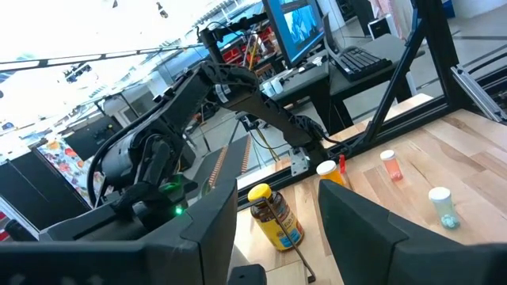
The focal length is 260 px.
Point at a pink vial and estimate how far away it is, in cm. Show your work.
Position in the image: (388, 157)
Endpoints: (385, 150), (399, 179)
Size in the image = √((399 − 385)² + (179 − 150)²) = 32 px
True size ≈ 6.5 cm
Distance from the camera = focal length × true size / size in the image = 260 × 6.5 / 32 = 52.8 cm
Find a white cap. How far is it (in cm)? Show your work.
Position in the image: (326, 167)
Endpoints: (316, 172), (335, 163)
Size in the image = √((335 − 316)² + (172 − 163)²) = 21 px
True size ≈ 4.7 cm
Distance from the camera = focal length × true size / size in the image = 260 × 4.7 / 21 = 58.2 cm
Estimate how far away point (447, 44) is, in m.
0.556
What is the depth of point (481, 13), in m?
3.367
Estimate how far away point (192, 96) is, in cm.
35.5
